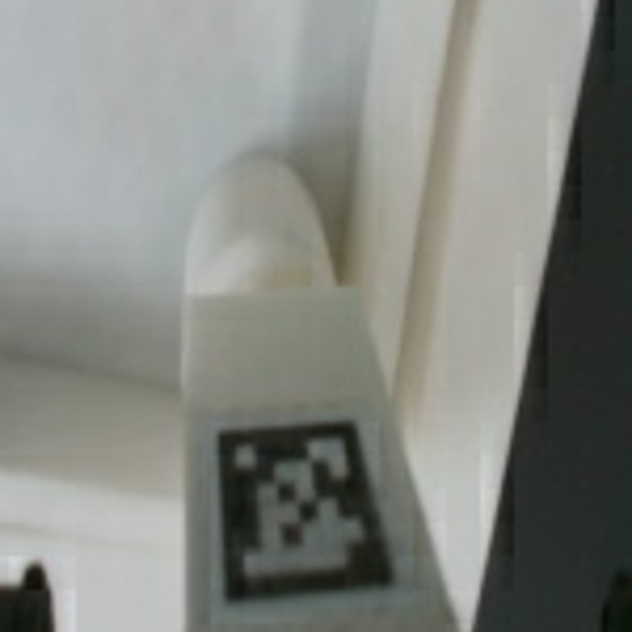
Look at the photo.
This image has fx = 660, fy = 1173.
Nearer to camera: the leg at pixel (305, 406), or the point at (423, 330)?
=> leg at pixel (305, 406)
How far off is the point at (364, 187) from whoever took this picture, in centimetres? No need to be exact. Just the number.
=> 14
the depth at the point at (490, 621), in centimetres? No need to be exact. Just the number.
=> 19
So how far away from us is the point at (469, 398) in this picture, in centimetres? No need to be exact. Just the number.
=> 13
